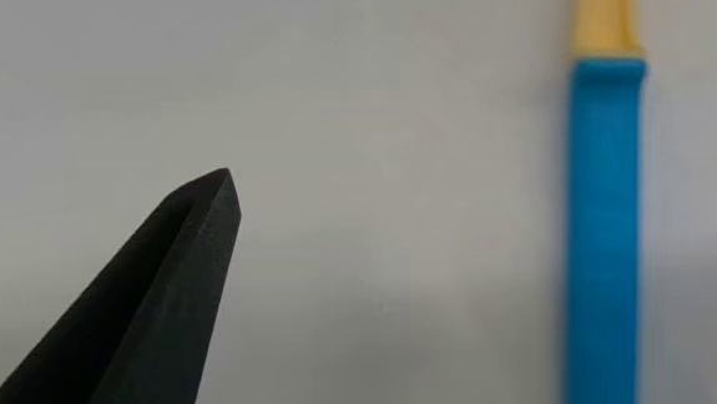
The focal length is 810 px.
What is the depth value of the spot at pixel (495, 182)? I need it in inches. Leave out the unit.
6.6
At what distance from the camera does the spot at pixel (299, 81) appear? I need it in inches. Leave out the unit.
6.9
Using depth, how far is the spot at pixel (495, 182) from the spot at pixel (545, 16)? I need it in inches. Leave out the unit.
1.5
